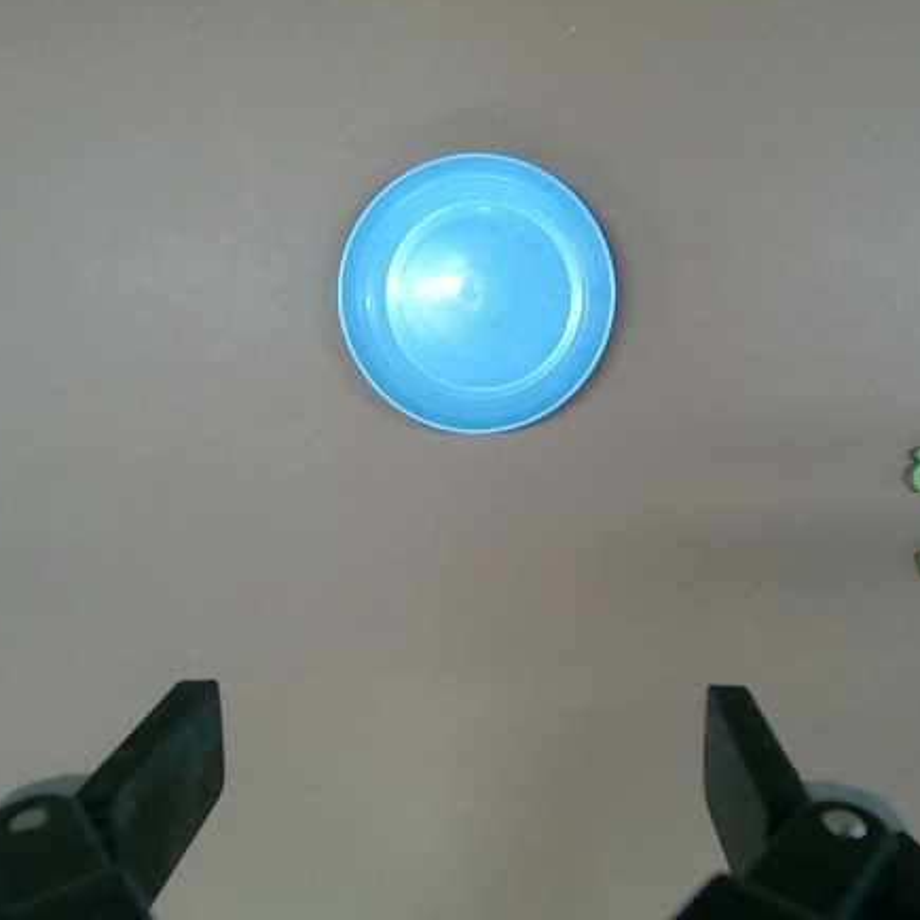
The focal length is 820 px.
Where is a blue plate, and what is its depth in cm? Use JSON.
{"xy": [476, 276], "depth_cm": 60.5}
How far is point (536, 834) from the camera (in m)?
0.653
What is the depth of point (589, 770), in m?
0.647
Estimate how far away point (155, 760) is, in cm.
12.3
